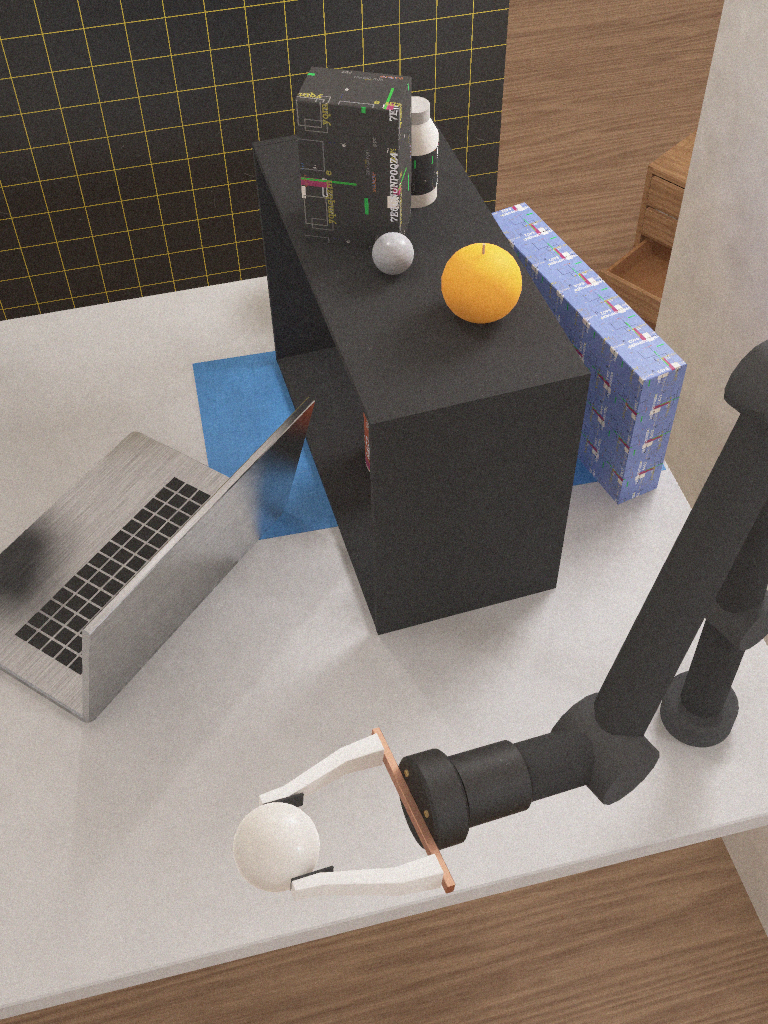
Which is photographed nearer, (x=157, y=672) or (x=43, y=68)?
(x=157, y=672)

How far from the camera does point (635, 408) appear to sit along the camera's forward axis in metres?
1.248

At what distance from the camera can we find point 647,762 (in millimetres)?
843

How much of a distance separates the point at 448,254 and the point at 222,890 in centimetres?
63.8

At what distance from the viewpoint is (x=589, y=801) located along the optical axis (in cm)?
112.7

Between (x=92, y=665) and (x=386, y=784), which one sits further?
(x=386, y=784)

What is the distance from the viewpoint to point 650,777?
44.96 inches

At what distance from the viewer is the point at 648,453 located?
4.318 ft

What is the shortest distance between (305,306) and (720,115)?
2.045ft

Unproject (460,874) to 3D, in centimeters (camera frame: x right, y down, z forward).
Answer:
(7.0, 33.2, 108.2)

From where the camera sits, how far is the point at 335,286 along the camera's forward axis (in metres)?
1.128

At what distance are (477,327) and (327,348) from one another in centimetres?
47.3

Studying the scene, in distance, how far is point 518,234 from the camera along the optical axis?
4.510 feet

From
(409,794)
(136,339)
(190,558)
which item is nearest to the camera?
(409,794)

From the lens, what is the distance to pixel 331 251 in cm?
116.2

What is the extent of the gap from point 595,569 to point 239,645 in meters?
0.398

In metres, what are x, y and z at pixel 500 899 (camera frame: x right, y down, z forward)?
(0.199, 0.663, 2.019)
